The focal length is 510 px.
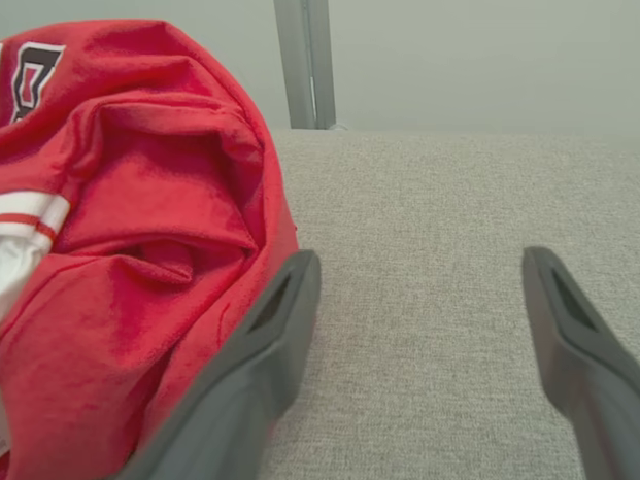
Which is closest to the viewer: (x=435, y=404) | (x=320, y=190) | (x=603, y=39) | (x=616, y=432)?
(x=616, y=432)

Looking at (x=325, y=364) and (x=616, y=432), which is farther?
(x=325, y=364)

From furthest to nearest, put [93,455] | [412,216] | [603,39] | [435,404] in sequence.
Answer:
[603,39] > [412,216] > [435,404] > [93,455]

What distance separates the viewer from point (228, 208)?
0.669ft

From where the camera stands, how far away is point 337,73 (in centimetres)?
76.0

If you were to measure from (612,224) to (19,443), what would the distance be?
12.70 inches

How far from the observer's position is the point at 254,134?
0.674 ft

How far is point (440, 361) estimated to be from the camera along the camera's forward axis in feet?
0.75

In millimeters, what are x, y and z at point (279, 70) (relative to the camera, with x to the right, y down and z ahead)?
(-58, -252, 765)

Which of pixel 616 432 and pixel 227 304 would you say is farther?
pixel 227 304

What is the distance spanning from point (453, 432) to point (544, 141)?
1.061ft

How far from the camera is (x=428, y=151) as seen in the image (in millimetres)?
418

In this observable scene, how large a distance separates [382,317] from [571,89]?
613 millimetres

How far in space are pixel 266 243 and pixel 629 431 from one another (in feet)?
0.47

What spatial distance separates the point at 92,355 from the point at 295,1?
25.56 inches

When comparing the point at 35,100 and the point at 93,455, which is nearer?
the point at 93,455

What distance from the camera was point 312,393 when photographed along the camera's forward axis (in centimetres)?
22.4

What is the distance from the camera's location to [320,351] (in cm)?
24.1

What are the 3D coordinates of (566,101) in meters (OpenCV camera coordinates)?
(0.367, -0.207, 0.706)

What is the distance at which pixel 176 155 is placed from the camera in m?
0.21

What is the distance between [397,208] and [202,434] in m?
0.28

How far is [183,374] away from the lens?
7.02 inches

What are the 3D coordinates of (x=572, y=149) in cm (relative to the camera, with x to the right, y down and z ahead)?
(22.0, -7.9, 41.4)
